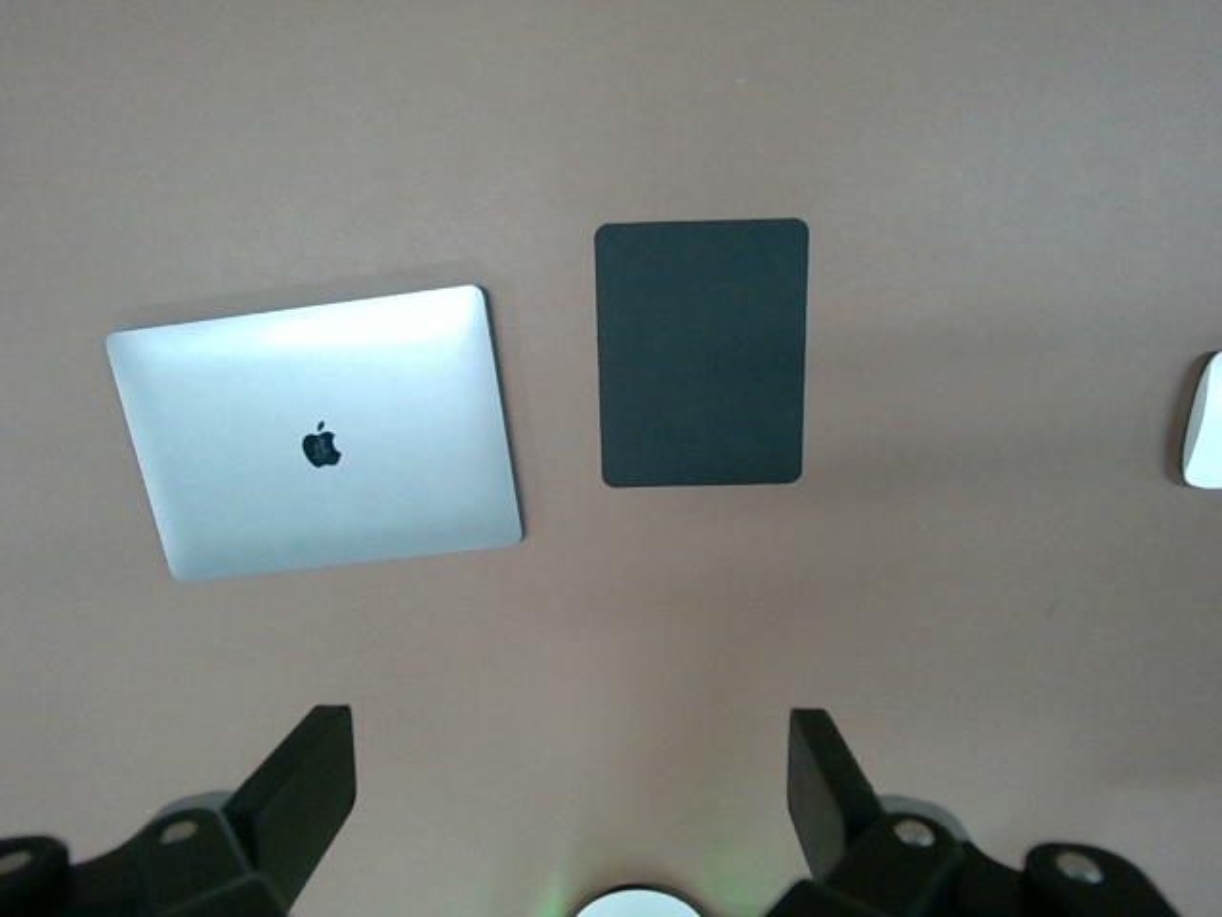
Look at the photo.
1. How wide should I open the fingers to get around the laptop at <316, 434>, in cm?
approximately 21.2 cm
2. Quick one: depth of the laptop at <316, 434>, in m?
approximately 0.598 m
